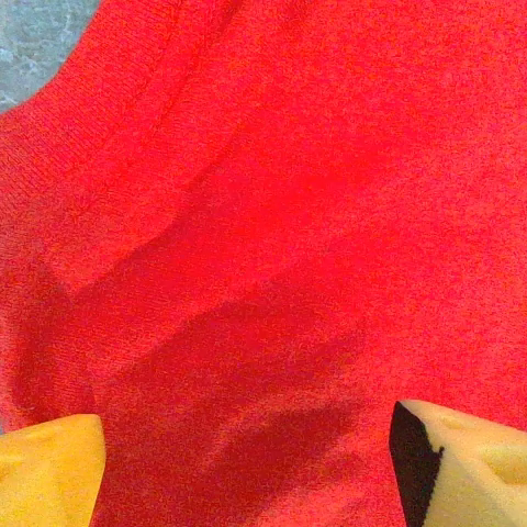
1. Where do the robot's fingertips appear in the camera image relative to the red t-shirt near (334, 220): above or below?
Below.
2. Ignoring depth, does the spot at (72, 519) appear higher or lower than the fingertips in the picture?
Lower.
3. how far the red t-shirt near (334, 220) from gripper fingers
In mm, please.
53 millimetres.
